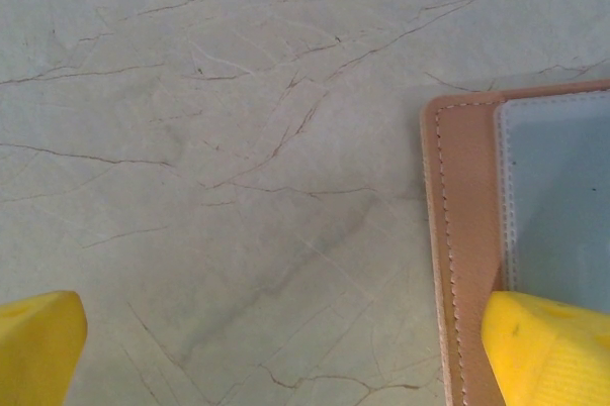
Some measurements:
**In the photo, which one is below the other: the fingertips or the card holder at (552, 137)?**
The fingertips

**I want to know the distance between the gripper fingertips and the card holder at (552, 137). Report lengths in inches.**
Approx. 2.9 inches

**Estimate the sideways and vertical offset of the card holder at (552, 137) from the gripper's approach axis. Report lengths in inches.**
2.4 inches right, 1.5 inches up

